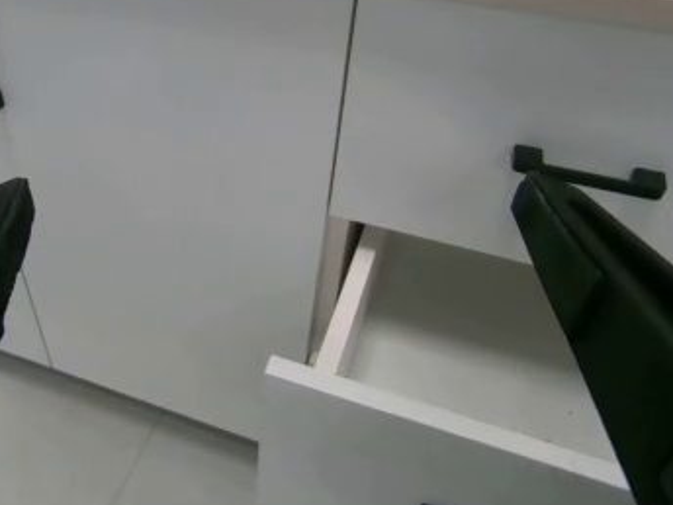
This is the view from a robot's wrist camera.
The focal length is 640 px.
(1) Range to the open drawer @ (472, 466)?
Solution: 18.5 inches
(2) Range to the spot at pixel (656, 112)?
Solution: 18.8 inches
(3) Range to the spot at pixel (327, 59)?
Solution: 19.7 inches
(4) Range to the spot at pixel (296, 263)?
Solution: 25.4 inches
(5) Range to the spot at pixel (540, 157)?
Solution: 20.0 inches
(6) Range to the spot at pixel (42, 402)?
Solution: 37.7 inches
